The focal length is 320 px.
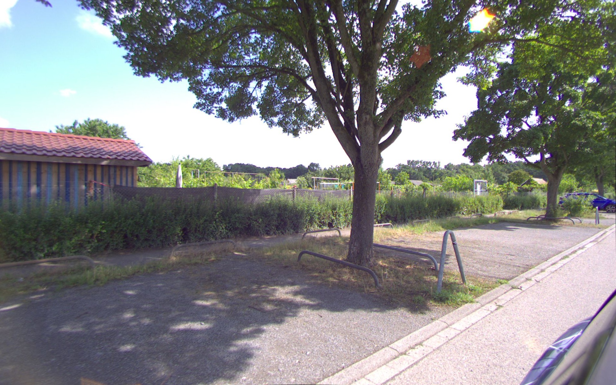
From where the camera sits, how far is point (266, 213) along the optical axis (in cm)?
1031

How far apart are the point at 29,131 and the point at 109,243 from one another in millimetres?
5506

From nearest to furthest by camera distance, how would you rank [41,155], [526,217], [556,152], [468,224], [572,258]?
[572,258] < [41,155] < [468,224] < [556,152] < [526,217]

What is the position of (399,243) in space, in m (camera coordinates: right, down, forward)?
(2.64, 1.44, 8.77)

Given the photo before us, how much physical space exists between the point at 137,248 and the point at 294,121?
5667 mm

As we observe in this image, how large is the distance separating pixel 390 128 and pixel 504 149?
15.5 metres

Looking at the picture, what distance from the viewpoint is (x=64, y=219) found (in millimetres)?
6778

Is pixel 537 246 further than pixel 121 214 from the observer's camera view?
Yes

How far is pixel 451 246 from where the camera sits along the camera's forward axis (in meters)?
8.42

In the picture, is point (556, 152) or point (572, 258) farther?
point (556, 152)

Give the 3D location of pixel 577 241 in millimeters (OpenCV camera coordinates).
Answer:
(8296, 1543, 9677)

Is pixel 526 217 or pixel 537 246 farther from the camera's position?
pixel 526 217

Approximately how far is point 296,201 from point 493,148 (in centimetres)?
1110

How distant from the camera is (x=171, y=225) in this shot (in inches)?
325

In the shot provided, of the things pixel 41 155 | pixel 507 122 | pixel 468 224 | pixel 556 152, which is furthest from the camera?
pixel 556 152

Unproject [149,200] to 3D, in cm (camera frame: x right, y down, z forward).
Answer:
(-399, 28, 824)

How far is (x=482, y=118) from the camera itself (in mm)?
15045

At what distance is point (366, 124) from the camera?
544 centimetres

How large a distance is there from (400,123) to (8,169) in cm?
970

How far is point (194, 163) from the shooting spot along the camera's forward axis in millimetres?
40120

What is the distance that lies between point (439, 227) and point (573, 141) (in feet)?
26.8

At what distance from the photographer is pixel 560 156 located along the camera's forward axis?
51.9ft

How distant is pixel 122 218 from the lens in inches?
296
